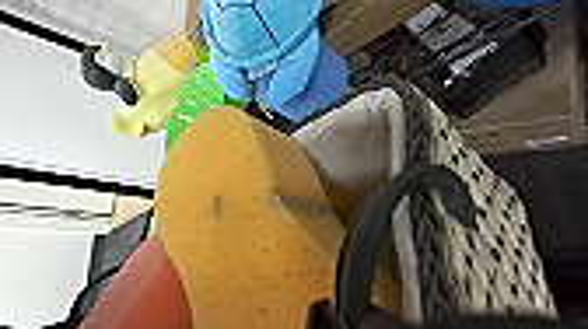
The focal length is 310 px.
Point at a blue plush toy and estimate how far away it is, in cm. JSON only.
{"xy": [271, 50], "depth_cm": 34.5}
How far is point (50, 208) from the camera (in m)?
2.558
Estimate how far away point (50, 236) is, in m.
2.594
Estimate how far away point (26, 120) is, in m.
1.110
